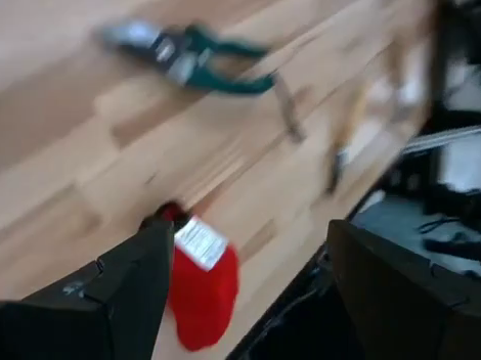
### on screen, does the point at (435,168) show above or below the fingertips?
The point at (435,168) appears above the fingertips in the photo.

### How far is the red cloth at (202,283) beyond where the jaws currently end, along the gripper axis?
The red cloth at (202,283) is 13.7 cm ahead.

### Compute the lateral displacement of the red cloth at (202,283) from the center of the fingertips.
From here, 2.6 cm left.

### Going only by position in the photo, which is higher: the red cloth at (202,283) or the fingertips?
In the photo, the fingertips appear higher than the red cloth at (202,283).

